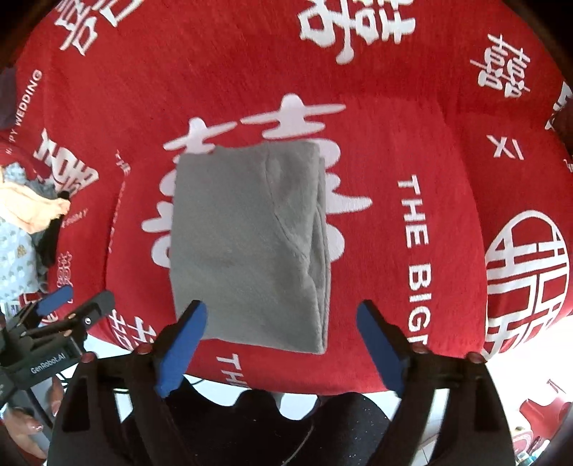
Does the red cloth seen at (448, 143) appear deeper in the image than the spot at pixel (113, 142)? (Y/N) N
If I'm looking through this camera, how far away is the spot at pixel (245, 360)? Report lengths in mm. about 297mm
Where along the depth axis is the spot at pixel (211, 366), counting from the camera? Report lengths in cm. about 32cm
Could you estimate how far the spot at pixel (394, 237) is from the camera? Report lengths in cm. about 26cm
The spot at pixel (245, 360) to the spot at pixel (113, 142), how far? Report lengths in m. about 0.58m
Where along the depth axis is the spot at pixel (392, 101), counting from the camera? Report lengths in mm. about 304mm
